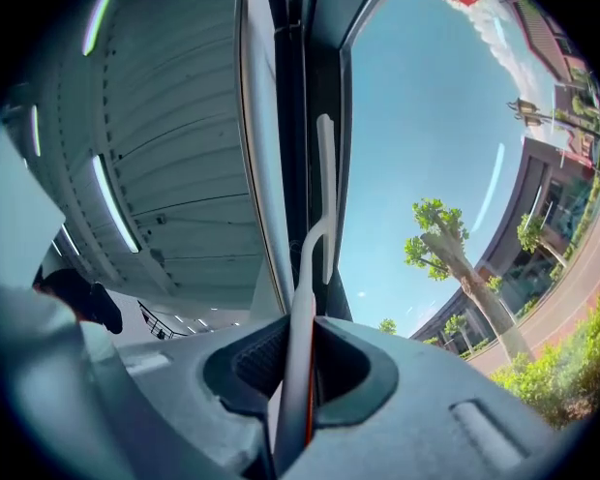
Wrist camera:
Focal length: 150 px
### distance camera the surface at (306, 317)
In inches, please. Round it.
Roughly 4 in from the viewpoint.

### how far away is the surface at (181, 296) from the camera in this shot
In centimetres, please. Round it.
208 cm, roughly.

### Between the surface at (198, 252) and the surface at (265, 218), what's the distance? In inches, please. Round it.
About 70 in.

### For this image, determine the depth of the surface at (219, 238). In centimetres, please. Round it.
148 cm or so.

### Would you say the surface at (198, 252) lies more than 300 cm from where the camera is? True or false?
false

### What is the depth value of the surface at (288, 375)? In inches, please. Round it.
I'd say 3 in.

